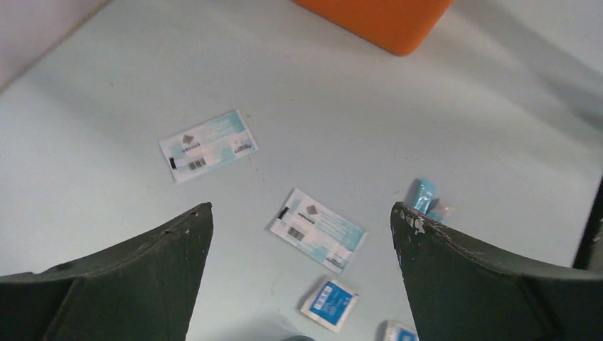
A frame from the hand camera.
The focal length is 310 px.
<question>What's the z-distance of the spot at pixel (257, 280) from the camera in cm? No need to be exact. Leave out the unit.</question>
<answer>34</answer>
<question>Tell me the distance from the camera to the spot at pixel (349, 271). Use cm. No need to be exact. Leave out the unit.</question>
<answer>36</answer>
<question>At what distance from the camera does the spot at pixel (562, 192) appear in cm? No need to be exact. Leave out the unit.</question>
<answer>42</answer>
<question>Distance between the spot at pixel (257, 280) and the spot at pixel (562, 192) please
Use cm. No need to be exact. Leave out the unit.</question>
<answer>43</answer>
